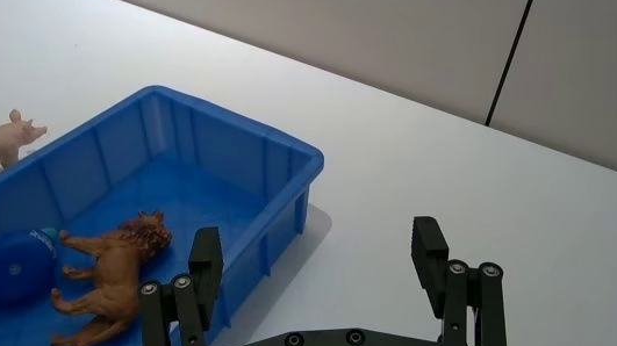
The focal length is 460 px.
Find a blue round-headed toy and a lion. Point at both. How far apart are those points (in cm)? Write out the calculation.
Blue round-headed toy: at (15, 268), depth ≈ 29.2 cm
Lion: at (128, 246), depth ≈ 31.2 cm
Difference in the image plane ≈ 6.6 cm
Depth difference = 31.2 - 29.2 = 2.0 cm
Total distance = √(difference in the image plane² + depth difference²) = √(6.6² + 2.0²) = 6.9 cm
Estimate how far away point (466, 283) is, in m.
0.144
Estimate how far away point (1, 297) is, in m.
0.290
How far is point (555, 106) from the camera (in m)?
0.458
